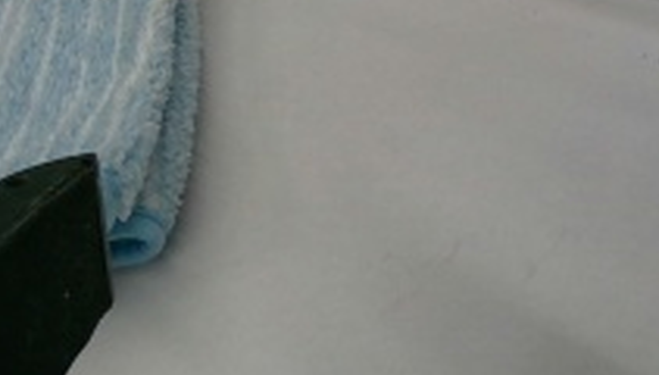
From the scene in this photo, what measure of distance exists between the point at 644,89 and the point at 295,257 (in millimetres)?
104

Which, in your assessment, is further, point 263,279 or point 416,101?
point 416,101

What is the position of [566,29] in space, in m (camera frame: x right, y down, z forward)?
(0.072, -0.048, 0.198)

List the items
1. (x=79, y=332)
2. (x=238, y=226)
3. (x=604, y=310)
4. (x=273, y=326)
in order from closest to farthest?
(x=79, y=332)
(x=604, y=310)
(x=273, y=326)
(x=238, y=226)

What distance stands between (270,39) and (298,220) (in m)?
0.077

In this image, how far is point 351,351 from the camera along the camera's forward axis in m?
0.158

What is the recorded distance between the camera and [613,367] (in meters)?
0.140

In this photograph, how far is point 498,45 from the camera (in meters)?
0.202

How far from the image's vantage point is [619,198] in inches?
6.36

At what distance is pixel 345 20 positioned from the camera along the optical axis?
0.226m

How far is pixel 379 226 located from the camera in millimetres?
176

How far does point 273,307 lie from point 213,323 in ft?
0.050

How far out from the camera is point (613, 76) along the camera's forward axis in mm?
183

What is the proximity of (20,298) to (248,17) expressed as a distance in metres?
0.183

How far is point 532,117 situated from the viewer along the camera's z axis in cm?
18.3

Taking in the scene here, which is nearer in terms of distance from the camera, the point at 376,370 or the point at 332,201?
the point at 376,370

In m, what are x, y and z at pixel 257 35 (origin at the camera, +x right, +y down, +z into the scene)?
(-0.025, -0.053, 0.234)

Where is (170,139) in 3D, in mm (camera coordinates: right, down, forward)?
(-44, -14, 191)

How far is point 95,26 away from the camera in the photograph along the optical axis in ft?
0.725

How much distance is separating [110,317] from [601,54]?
0.152m

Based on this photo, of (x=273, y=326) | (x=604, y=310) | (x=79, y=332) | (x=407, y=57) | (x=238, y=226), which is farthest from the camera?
(x=407, y=57)

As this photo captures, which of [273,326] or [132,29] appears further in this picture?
[132,29]

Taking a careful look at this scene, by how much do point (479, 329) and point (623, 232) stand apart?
4.1cm
